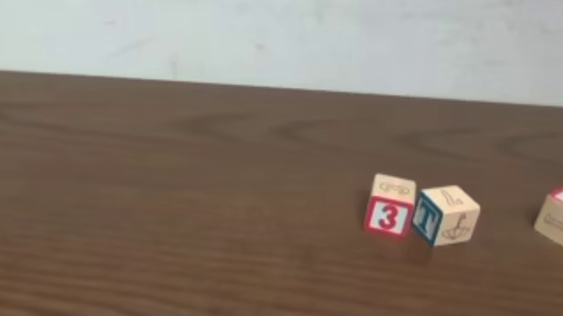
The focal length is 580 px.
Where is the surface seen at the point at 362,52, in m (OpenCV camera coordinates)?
(0.079, -0.107, 0.599)

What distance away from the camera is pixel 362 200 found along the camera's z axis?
1.472 ft

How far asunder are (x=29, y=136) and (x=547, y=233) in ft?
1.375

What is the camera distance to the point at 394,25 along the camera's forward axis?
0.588 metres

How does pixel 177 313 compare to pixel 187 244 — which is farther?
pixel 187 244

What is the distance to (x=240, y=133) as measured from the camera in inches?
20.62

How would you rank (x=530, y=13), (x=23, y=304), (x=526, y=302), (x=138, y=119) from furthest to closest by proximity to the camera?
1. (x=530, y=13)
2. (x=138, y=119)
3. (x=526, y=302)
4. (x=23, y=304)

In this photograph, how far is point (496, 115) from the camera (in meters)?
0.611

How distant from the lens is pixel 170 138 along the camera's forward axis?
501mm

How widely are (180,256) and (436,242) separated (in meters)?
0.175

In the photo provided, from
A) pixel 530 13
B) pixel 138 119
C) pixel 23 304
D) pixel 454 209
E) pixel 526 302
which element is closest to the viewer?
pixel 23 304

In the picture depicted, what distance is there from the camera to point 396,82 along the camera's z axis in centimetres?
61.8

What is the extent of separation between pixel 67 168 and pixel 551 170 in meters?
0.409

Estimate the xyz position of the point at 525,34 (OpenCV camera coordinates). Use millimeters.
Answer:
(237, -121, 601)

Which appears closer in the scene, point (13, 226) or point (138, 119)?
point (13, 226)

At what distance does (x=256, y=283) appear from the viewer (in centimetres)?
35.5

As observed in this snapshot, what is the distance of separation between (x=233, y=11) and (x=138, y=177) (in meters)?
0.214

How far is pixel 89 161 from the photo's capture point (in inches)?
17.92

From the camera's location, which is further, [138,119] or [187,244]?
[138,119]

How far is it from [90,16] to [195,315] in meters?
0.363

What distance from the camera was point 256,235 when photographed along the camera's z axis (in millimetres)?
396

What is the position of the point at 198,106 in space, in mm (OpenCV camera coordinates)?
(-83, -50, 563)
